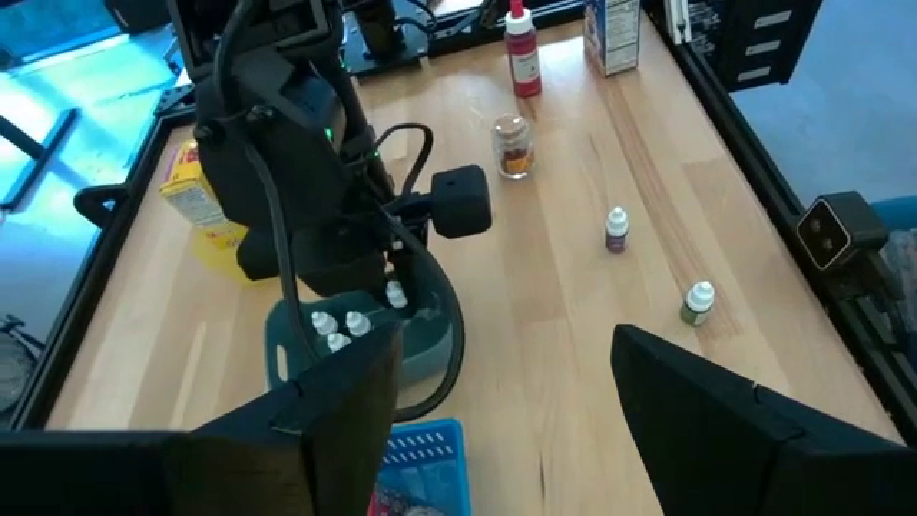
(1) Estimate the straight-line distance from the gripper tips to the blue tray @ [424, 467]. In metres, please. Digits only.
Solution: 0.282
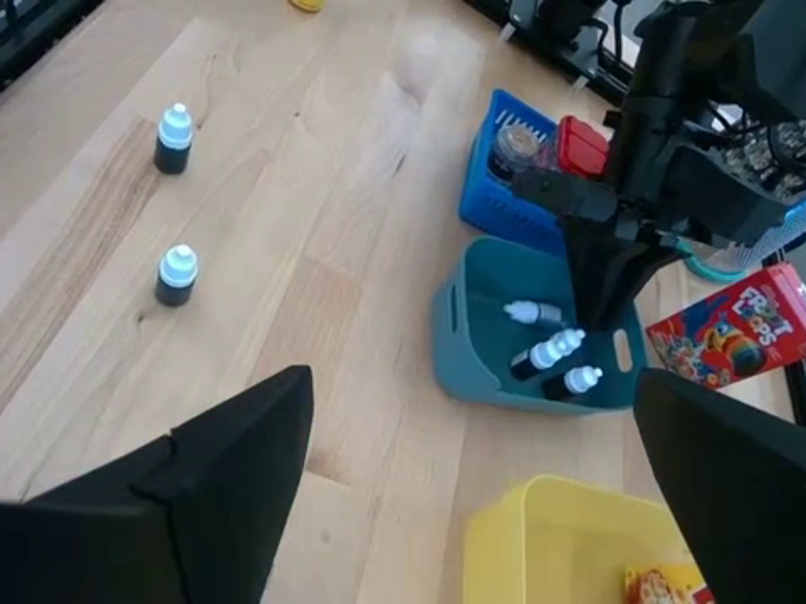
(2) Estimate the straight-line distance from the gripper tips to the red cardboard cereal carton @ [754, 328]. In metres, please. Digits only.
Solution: 0.402
